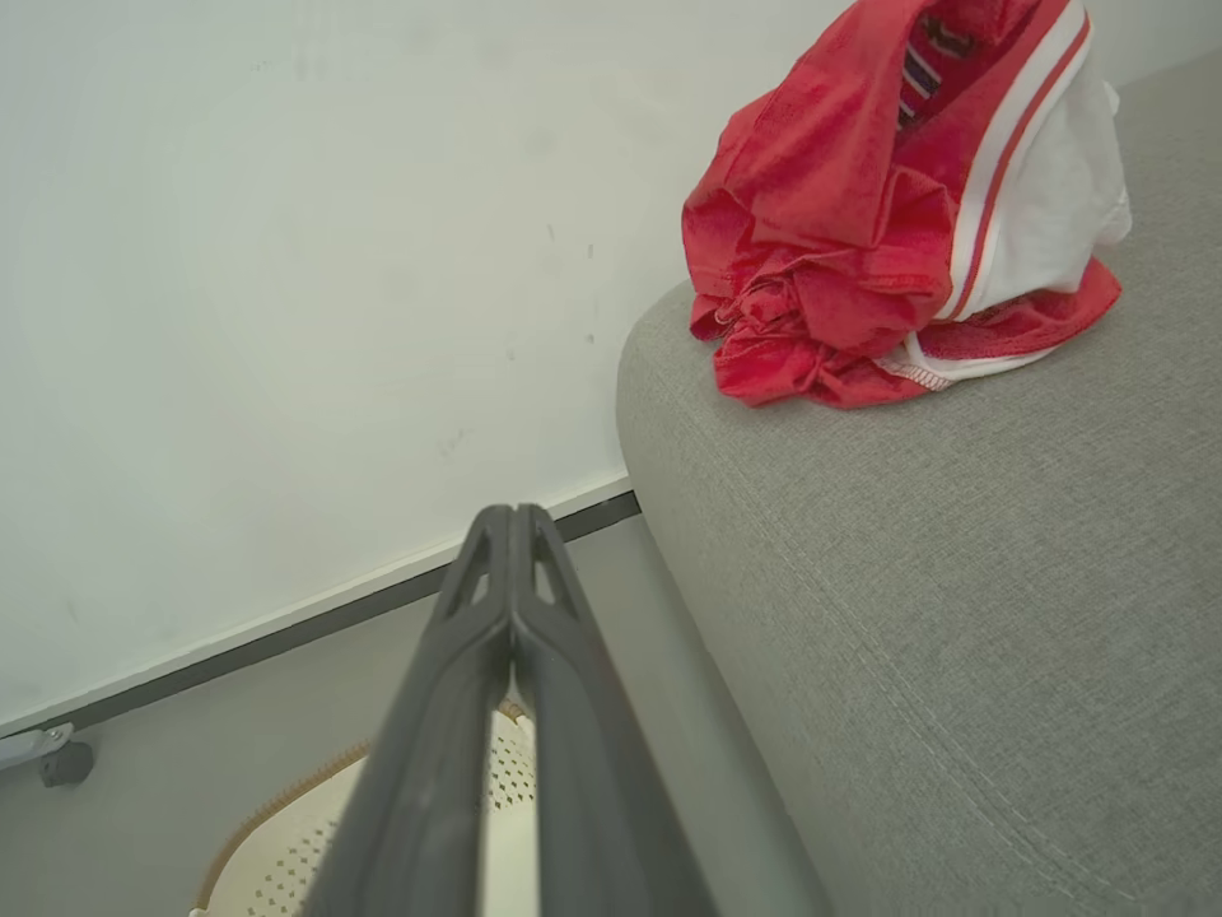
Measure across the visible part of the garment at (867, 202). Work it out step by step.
Actual size ≈ 20.4 cm
Edge pixels: (683, 218), (1123, 180)
Size in the image = √((1123 − 683)² + (218 − 180)²) = 442 px
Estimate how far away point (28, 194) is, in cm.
54.2
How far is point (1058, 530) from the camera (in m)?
0.215
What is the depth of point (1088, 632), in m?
0.191
